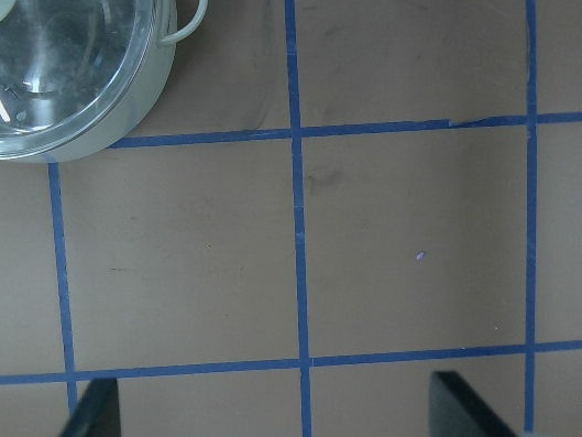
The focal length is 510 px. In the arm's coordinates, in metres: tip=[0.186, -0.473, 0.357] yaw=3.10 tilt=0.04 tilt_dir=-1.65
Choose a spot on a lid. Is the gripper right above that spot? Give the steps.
Lid: at (13, 34)
Spot straight below the gripper: (245, 237)
Error right in the picture ≈ -0.199 m
Error up in the picture ≈ 0.188 m
Picture right, in the arm's axes = (cos(yaw), sin(yaw)) = (cos(3.10), sin(3.10)) = (-0.999, 0.042)
Picture up, in the arm's axes = (-sin(yaw), cos(yaw)) = (-0.042, -0.999)
Move = error right * picture right + error up * picture up = -0.199 * (-0.999, 0.042) + 0.188 * (-0.042, -0.999) = (0.191, -0.196) m
New position = tip + move = (0.186, -0.473) + (0.191, -0.196) = (0.377, -0.669) m
Length of the move = sqrt(0.191^2 + (-0.196)^2) = 0.274 m
Lined up (within 0.02 m)? 0.274 >= 0.02, so no
